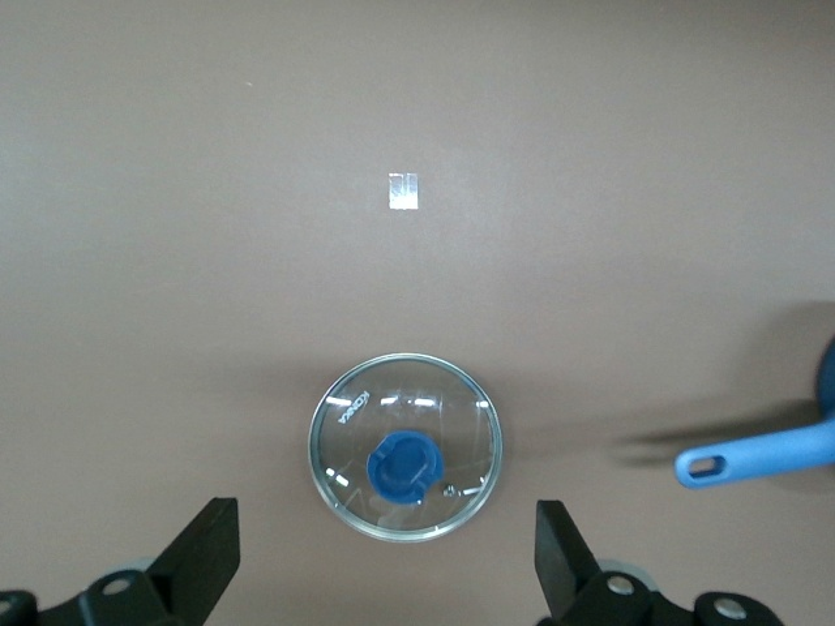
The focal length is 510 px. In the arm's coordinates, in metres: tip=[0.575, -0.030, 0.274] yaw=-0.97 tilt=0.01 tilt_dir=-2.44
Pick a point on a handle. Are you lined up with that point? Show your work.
Handle: pixel (801, 449)
Where the gripper would land: (409, 357)
Offset right in the picture ≈ 0.281 m
Offset up in the picture ≈ -0.054 m
Picture right, in the arm's axes = (cos(yaw), sin(yaw)) = (cos(-0.97), sin(-0.97)) = (0.565, -0.825)
Picture up, in the arm's axes = (-sin(yaw), cos(yaw)) = (0.825, 0.565)
Move = offset right × picture right + offset up × picture up = 0.281 × (0.565, -0.825) + (-0.054) × (0.825, 0.565) = (0.114, -0.262) m
New position = tip + move = (0.575, -0.030) + (0.114, -0.262) = (0.689, -0.292) m
Length of the move = √(0.114² + (-0.262)²) = 0.286 m
Lined up (within 0.02 m)? 0.286 ≥ 0.02, so no
